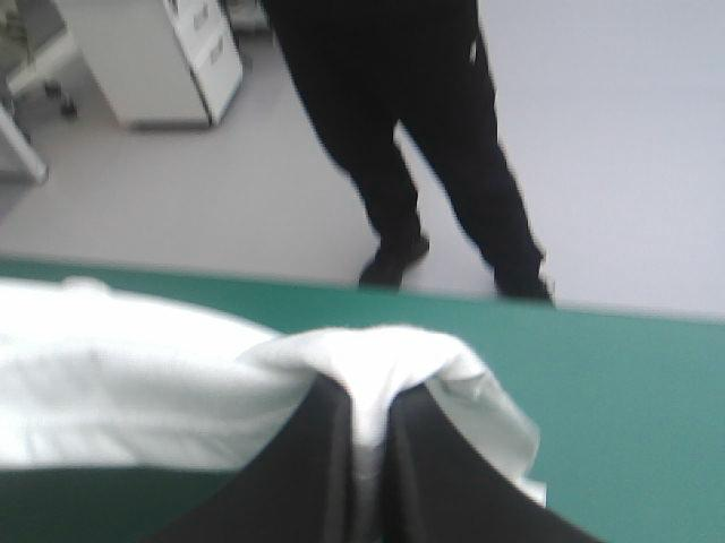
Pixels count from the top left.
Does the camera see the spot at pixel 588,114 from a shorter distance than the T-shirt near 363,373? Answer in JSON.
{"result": false}
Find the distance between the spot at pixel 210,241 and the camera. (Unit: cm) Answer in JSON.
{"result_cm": 163.2}
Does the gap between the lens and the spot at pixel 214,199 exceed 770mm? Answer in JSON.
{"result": true}
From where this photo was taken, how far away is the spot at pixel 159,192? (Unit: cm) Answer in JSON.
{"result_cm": 183.0}
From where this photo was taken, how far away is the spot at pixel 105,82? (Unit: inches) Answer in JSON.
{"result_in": 77.9}
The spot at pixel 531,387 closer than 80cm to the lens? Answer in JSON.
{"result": true}
